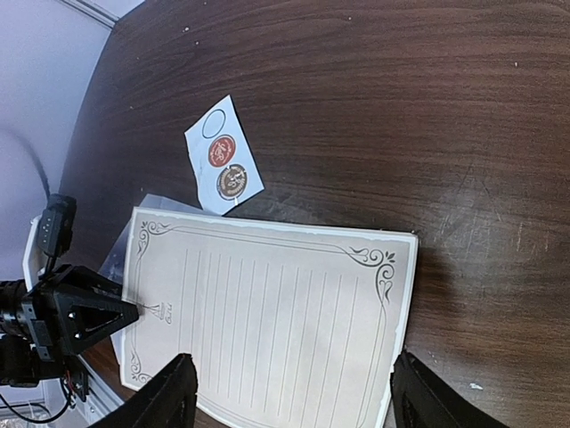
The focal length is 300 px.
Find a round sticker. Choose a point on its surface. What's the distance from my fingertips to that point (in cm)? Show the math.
Where the fingertips would meet: pixel (294, 374), depth ≈ 9.2 cm
Round sticker: pixel (223, 149), depth ≈ 27.4 cm
Forward = object depth - fingertip depth = 27.4 - 9.2 = 18.2 cm
Right of the fingertips ≈ -6.3 cm
Down from the fingertips ≈ -11.3 cm
Straight-line distance = sqrt(forward^2 + right^2 + down^2) = sqrt(18.2^2 + (-6.3)^2 + (-11.3)^2) = 22.3 cm
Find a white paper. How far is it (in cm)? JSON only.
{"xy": [228, 178], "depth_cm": 26.5}
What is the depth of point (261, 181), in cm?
24.9
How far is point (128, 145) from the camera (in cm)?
37.5
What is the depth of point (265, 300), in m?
0.228
